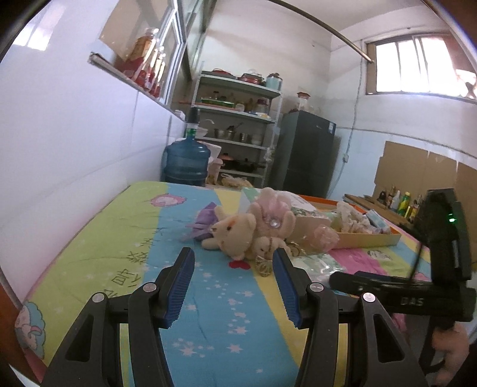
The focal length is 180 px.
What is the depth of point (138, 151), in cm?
51.4
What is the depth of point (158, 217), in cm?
30.5
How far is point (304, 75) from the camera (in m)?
2.153
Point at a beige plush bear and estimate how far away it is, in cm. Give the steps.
Pixel: (232, 233)
Opposite edges: (212, 225), (251, 240)
Apparent size = √((251 − 212)² + (240 − 225)²) = 42 px
Physical size ≈ 5.4 cm
Distance = focal length × physical size / apparent size = 180 × 5.4 / 42 = 23.1 cm
